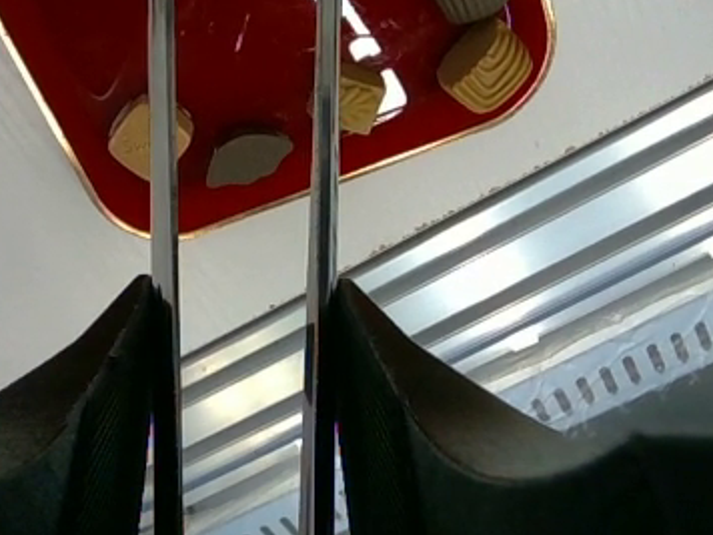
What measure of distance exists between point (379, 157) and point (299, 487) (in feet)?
0.587

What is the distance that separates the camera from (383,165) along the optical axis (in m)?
0.277

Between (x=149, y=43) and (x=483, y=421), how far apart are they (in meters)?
0.209

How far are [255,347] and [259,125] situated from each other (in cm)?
10.4

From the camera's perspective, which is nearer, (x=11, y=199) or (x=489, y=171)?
(x=11, y=199)

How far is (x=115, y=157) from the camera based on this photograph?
268 millimetres

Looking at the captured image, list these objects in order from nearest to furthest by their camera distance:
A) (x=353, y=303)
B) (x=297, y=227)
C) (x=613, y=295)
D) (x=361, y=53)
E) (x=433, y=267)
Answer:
(x=353, y=303) → (x=361, y=53) → (x=297, y=227) → (x=433, y=267) → (x=613, y=295)

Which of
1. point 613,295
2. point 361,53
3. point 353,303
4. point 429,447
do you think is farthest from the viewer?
point 613,295

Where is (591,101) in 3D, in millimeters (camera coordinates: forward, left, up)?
(301, -87, 62)

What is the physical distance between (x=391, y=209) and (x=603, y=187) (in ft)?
0.278

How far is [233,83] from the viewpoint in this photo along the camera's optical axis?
0.886 feet

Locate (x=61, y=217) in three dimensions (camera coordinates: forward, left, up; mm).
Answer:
(290, 113, 19)

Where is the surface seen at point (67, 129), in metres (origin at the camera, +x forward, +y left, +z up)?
(0.252, 0.097, 0.046)

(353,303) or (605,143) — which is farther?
(605,143)

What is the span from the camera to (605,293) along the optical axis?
13.72 inches

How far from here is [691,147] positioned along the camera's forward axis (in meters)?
0.318

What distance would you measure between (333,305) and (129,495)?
0.154ft

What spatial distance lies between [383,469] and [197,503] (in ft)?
1.041

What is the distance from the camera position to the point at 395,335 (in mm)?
115

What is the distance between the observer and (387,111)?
0.918 ft

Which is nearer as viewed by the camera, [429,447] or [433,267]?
[429,447]

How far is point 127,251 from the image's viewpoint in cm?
30.2

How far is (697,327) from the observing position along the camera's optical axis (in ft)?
1.199
